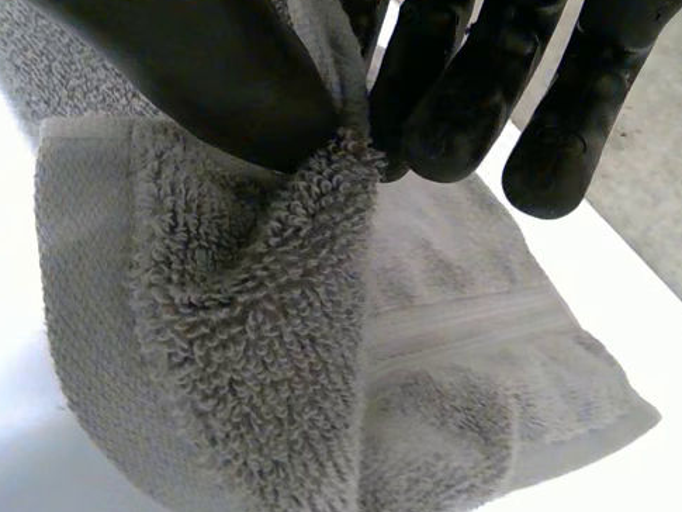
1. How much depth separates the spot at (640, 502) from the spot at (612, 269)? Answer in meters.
0.175 m
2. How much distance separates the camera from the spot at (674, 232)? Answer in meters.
0.564 m
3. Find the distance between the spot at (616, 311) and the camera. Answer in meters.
0.464 m
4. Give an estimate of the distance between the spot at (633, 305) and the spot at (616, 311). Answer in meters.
0.041 m
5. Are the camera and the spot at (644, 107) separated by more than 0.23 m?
Yes
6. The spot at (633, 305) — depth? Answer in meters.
0.492 m
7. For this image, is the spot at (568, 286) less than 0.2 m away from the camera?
No
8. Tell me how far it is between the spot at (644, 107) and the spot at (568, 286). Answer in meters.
0.254 m
